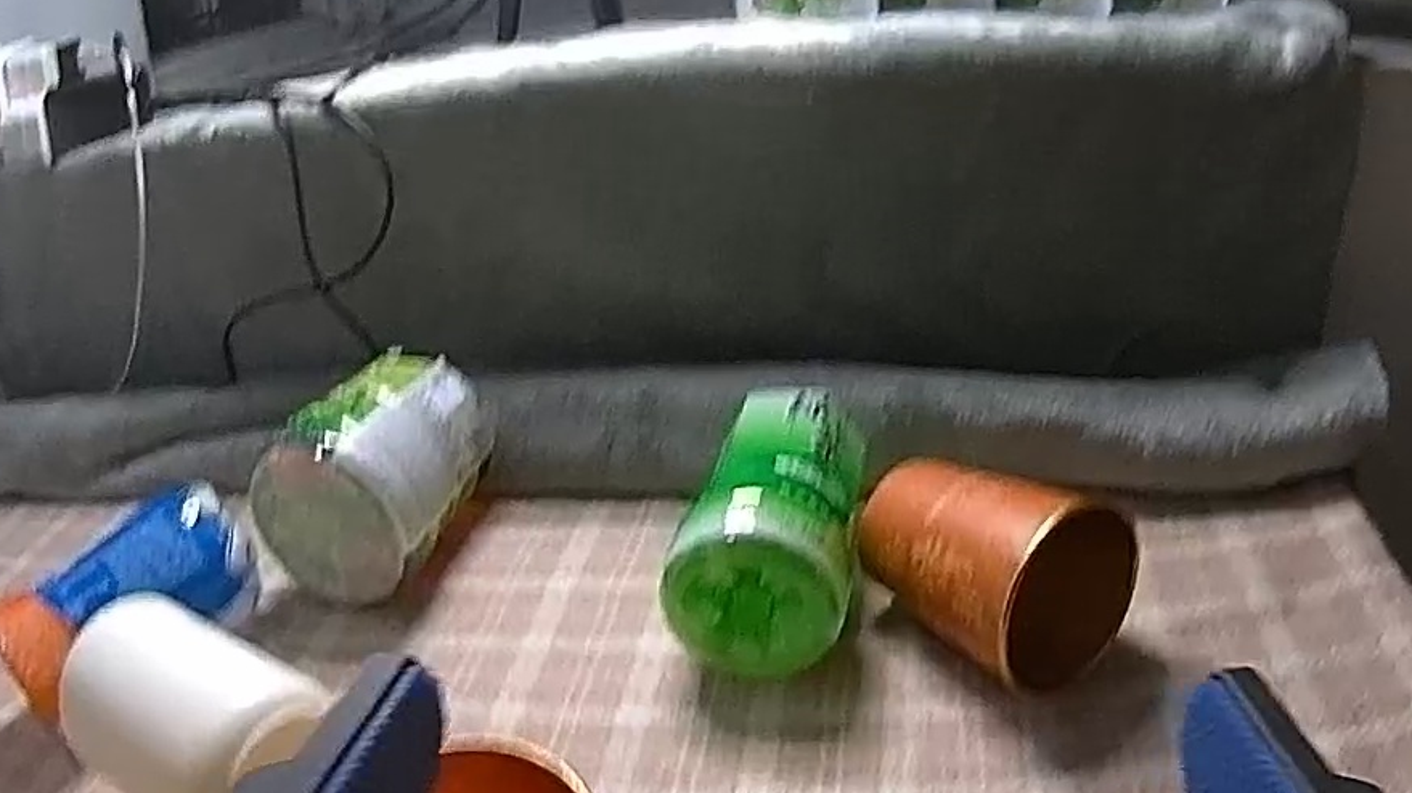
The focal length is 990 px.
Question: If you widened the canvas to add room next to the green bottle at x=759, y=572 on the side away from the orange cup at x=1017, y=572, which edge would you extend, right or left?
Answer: left

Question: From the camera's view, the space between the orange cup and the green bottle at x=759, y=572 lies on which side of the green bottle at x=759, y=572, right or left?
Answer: right

